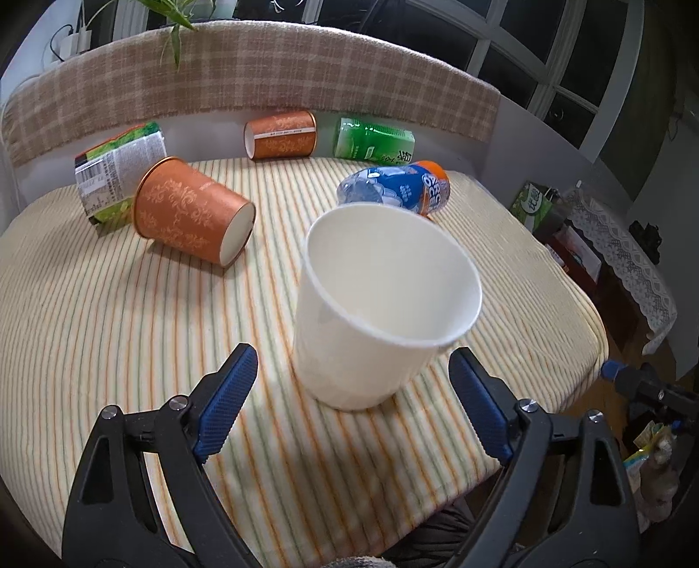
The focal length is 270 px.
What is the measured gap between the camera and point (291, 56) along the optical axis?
10.12 inches

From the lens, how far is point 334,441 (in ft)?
0.426

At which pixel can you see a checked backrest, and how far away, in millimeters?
(262, 74), 264 millimeters

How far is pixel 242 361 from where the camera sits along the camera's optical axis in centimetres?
9.3

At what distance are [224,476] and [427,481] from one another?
0.375ft

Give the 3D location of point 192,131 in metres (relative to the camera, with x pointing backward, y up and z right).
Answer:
(-0.285, 0.201, -0.220)

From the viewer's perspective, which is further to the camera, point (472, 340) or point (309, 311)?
point (472, 340)

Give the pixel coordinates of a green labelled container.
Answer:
[116, 173]

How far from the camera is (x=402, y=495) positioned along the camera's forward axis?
0.371ft

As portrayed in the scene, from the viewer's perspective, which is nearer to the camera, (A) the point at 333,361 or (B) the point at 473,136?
(A) the point at 333,361

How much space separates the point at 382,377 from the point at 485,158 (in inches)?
23.87

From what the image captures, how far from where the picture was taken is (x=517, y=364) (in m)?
0.194

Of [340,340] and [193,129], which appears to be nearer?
[340,340]

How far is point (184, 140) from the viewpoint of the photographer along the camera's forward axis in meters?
0.288

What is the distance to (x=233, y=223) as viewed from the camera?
164 millimetres

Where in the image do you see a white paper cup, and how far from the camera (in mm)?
[376, 306], 152 mm

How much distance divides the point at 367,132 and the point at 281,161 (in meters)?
0.127

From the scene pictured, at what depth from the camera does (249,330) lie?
163 mm

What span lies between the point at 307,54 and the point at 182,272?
310 mm

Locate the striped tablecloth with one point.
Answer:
(109, 315)

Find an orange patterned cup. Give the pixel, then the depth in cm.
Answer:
[188,212], 15.2 cm

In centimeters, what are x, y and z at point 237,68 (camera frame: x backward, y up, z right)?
(-24.4, 26.7, -14.6)

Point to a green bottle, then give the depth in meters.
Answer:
(371, 142), 0.348 meters
